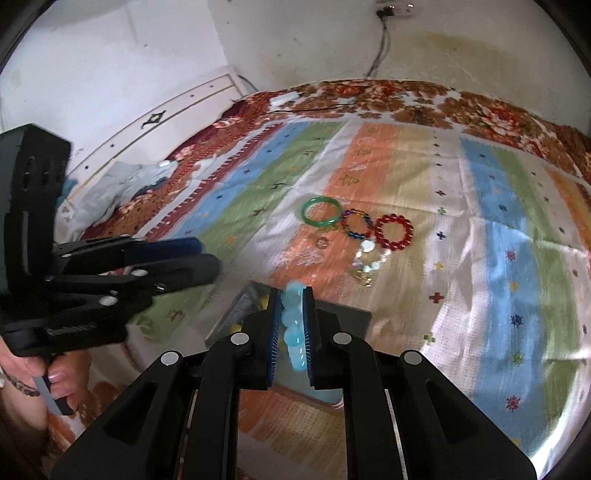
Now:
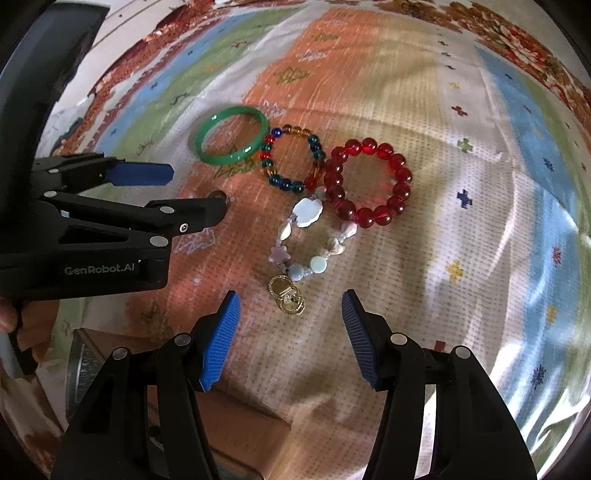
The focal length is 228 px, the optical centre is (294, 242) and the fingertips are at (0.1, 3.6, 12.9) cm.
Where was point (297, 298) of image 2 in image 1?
[368, 279]
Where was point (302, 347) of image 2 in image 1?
[372, 300]
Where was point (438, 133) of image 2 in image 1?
[427, 207]
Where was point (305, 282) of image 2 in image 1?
[371, 273]
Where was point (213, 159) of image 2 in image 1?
[314, 223]
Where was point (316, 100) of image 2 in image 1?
[365, 196]
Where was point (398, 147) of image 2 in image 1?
[406, 217]
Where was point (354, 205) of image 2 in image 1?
[388, 241]
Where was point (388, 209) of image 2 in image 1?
[404, 243]
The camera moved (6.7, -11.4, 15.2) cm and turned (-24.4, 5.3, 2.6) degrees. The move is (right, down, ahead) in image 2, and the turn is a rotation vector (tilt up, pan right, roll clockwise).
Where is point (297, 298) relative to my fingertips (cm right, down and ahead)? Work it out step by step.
Match in image 1: (368, 279)
Lens distortion: small
With the camera's turn undone = (368, 279) rotated by (24.4, -5.3, -2.6) degrees = (346, 177)
Shift in y = 177 - 298 = -121 px
Pixels from centre = 177 - 242 = -65 px
Depth = (focal length × move down - pixels from centre × move ahead) / shift = (228 × (-11.4) - (-65) × 15.2) / (-121) = (-2599.2 - (-988)) / (-121) = -1611.2 / (-121) = 13.3 cm
Right of the camera = (x - centre x) × depth / focal length = (297 - 294) × 13.3 / 228 = 0.2 cm
Down from the camera = (y - centre y) × depth / focal length = (298 - 242) × 13.3 / 228 = 3.3 cm
From the fingertips = (right, down, depth) - fingertips = (0.2, 3.3, 13.3) - (0.1, 3.6, 12.9) = (0.1, -0.3, 0.4) cm
Would the fingertips close on that exact spot? yes
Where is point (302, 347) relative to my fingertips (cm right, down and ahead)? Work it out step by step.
Match in image 1: (372, 300)
Lens distortion: small
With the camera's turn undone = (372, 300) rotated by (24.4, -5.3, -2.6) degrees = (348, 198)
Shift in y = 198 - 347 = -149 px
Pixels from centre = 198 - 242 = -44 px
Depth = (focal length × move down - pixels from centre × move ahead) / shift = (228 × (-11.4) - (-44) × 15.2) / (-149) = (-2599.2 - (-668.8)) / (-149) = -1930.4 / (-149) = 13.0 cm
Right of the camera ≈ 0.5 cm
Down from the camera ≈ 6.5 cm
From the fingertips = (right, down, depth) - fingertips = (0.5, 6.5, 13.0) - (0.1, 3.6, 12.9) = (0.4, 2.9, 0.1) cm
Would the fingertips close on that exact spot? no
